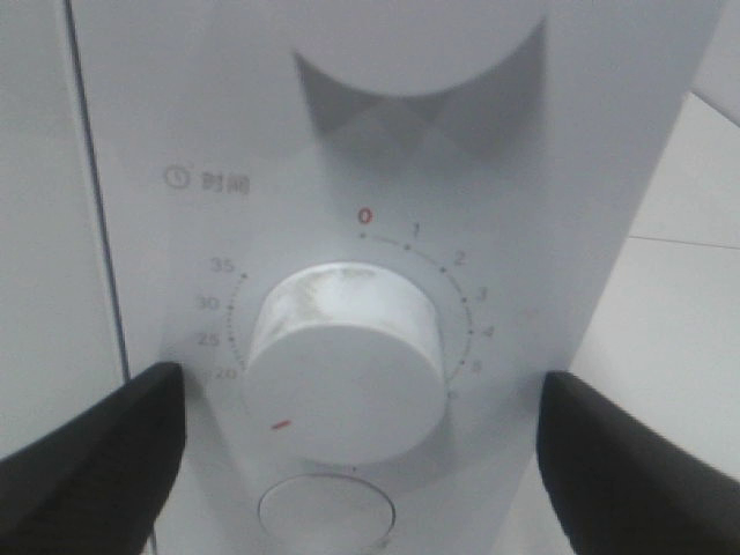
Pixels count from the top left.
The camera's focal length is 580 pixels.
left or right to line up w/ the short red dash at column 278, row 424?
left

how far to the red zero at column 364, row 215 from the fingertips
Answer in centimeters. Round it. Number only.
4

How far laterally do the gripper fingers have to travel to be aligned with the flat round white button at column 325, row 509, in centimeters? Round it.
1 left

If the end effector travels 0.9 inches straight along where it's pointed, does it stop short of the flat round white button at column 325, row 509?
no

